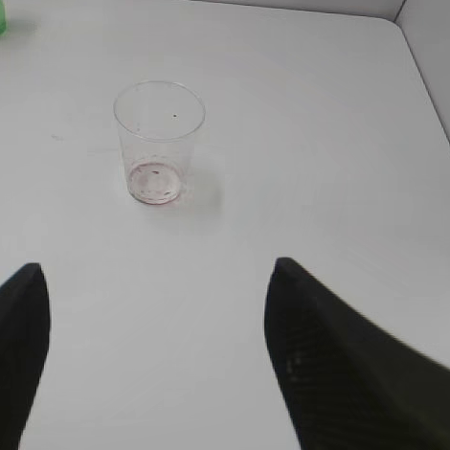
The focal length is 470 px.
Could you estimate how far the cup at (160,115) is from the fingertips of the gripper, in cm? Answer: 31.6
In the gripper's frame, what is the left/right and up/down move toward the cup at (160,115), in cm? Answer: 0.5 to the right, 2.9 down
